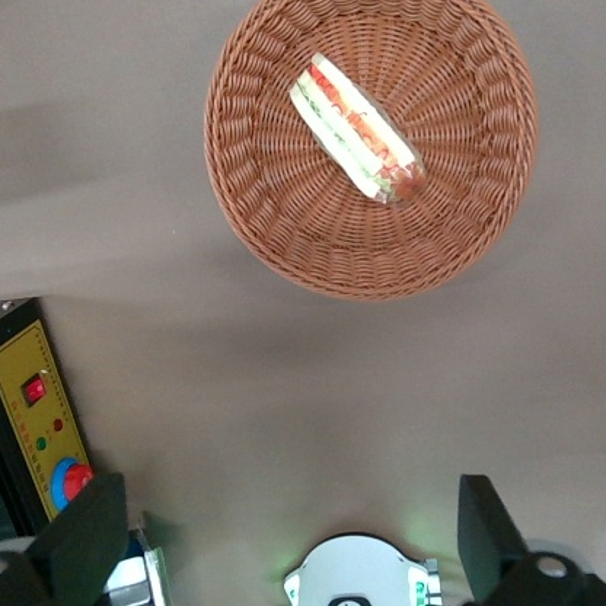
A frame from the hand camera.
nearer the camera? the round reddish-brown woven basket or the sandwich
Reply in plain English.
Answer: The sandwich is nearer the lens.
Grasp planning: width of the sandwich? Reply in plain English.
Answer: roughly 54 mm
